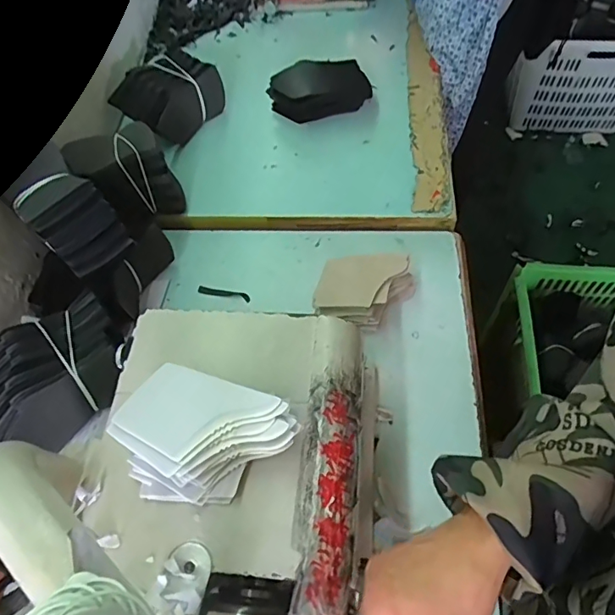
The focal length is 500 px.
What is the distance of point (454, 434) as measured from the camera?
1.803 ft

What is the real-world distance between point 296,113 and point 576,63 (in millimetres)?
1388

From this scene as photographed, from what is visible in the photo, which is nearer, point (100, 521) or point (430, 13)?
point (100, 521)

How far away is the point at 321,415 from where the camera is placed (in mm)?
420

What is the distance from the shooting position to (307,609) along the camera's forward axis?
0.351m

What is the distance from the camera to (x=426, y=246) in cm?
67.2

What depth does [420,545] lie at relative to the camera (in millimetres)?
327

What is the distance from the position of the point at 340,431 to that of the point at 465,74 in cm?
72.6

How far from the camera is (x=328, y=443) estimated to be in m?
0.409

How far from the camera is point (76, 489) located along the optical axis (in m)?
0.394

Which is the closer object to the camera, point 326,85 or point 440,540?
point 440,540

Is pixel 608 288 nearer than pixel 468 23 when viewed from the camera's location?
No

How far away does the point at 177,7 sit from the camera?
1000mm

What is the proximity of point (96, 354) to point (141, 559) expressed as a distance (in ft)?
0.646

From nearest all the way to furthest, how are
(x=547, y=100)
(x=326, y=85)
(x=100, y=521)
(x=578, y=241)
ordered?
(x=100, y=521) < (x=326, y=85) < (x=578, y=241) < (x=547, y=100)

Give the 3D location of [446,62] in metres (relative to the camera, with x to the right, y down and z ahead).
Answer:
(0.245, -0.433, 0.877)

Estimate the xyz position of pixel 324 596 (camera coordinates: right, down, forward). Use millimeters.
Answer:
(12, 207, 355)

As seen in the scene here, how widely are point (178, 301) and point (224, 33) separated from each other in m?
0.606

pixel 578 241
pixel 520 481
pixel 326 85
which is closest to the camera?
pixel 520 481

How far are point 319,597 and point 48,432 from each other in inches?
11.76

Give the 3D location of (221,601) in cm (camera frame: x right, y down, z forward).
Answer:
(-6.2, 21.2, 35.8)

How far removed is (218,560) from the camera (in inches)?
14.58

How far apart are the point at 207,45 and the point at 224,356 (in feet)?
2.463
